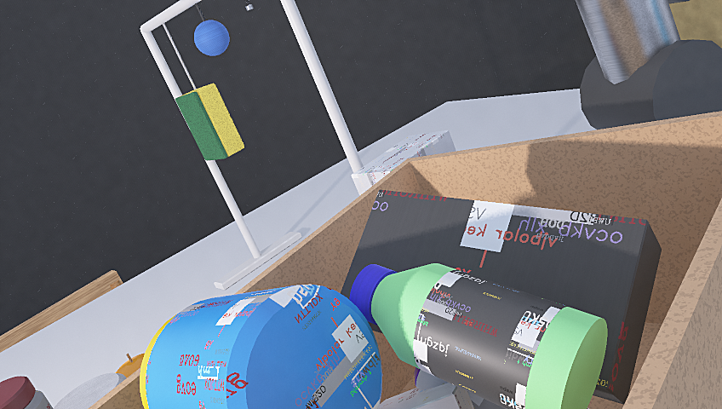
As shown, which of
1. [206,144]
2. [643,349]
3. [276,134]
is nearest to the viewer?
[643,349]

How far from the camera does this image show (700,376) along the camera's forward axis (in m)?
0.24

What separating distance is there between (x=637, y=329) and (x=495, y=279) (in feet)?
0.24

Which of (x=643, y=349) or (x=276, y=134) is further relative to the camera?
(x=276, y=134)

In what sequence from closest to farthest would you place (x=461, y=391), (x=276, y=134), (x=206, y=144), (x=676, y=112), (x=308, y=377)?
(x=308, y=377)
(x=461, y=391)
(x=676, y=112)
(x=206, y=144)
(x=276, y=134)

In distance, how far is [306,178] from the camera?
9.476 feet

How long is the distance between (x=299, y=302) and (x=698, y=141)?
11.56 inches

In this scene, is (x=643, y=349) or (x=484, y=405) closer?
(x=484, y=405)

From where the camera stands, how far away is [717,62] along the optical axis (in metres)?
0.59

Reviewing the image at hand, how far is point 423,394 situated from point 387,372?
181mm

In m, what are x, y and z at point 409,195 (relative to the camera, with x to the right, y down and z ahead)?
(0.031, -0.006, 0.398)

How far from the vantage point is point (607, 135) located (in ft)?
1.47

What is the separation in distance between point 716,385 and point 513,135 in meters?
0.88

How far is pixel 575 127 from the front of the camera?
1.01 metres

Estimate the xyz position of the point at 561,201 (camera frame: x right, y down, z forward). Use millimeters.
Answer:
(160, -2, 499)

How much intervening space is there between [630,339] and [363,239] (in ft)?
0.55

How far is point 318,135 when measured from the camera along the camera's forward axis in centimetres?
281.5

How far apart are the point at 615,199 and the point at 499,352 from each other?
25.3 centimetres

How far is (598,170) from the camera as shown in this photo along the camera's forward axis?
46.6 cm

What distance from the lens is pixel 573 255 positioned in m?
0.32

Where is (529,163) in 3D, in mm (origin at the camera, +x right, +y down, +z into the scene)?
(135, -33, 500)

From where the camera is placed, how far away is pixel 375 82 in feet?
8.92
